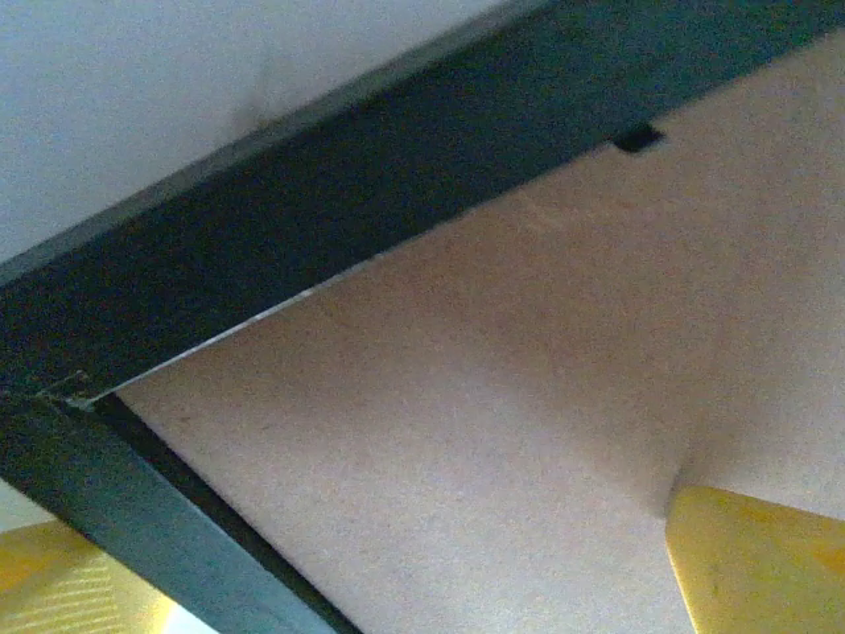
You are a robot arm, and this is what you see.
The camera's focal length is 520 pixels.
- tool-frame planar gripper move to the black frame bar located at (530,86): 1.0 cm to the right / 7.0 cm up
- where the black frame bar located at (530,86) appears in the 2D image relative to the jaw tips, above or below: above
